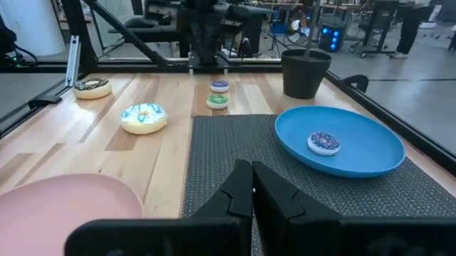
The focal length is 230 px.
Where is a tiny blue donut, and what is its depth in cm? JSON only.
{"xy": [323, 144], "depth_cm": 37.7}
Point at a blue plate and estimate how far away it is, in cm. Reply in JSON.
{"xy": [369, 156], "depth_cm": 37.5}
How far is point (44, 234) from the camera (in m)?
0.243
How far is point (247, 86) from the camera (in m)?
0.653
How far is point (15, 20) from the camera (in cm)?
270.1
